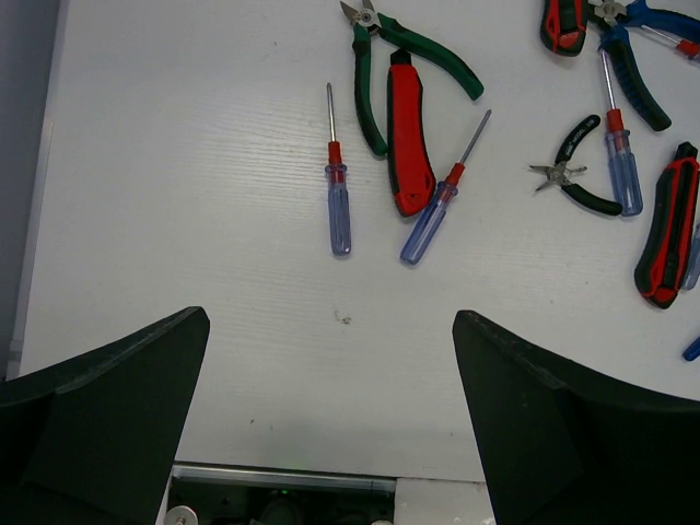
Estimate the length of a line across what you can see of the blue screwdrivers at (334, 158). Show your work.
Real size ≈ 16.0 cm
Endpoints: (329, 83), (342, 254)
Size in the image = √((342 − 329)² + (254 − 83)²) = 171 px
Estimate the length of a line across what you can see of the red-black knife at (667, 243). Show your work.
Real size ≈ 15.6 cm
Endpoints: (652, 304), (692, 146)
Size in the image = √((692 − 652)² + (304 − 146)²) = 163 px
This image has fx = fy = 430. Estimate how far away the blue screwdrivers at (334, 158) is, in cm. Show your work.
Depth = focal length × real size ÷ size in the image = 430 × 16.0 ÷ 171 = 40.2 cm
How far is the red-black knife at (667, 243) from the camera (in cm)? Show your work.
Depth = focal length × real size ÷ size in the image = 430 × 15.6 ÷ 163 = 41.2 cm
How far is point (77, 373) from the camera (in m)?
0.086
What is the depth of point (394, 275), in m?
0.391
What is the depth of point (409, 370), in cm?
38.8
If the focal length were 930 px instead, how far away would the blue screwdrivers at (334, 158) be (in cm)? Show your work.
Depth = focal length × real size ÷ size in the image = 930 × 16.0 ÷ 171 = 87.0 cm
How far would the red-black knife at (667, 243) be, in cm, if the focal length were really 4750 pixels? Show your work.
Depth = focal length × real size ÷ size in the image = 4750 × 15.6 ÷ 163 = 454.6 cm
